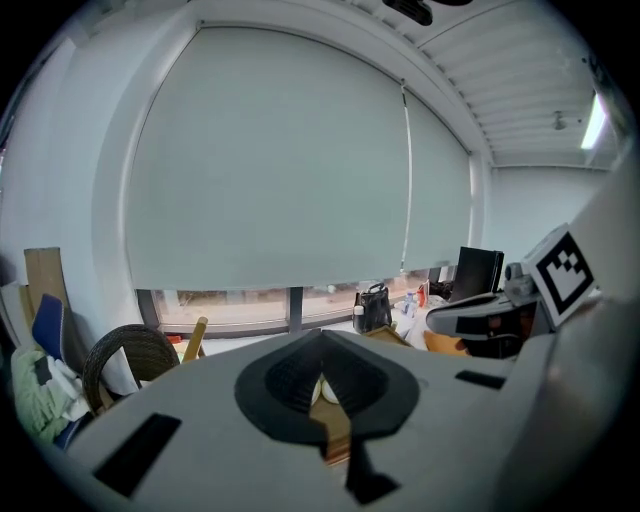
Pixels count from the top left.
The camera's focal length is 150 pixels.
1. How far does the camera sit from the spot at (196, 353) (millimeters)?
246
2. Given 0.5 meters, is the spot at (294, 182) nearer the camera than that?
no
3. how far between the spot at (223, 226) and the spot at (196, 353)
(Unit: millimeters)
528
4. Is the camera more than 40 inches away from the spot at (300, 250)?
no
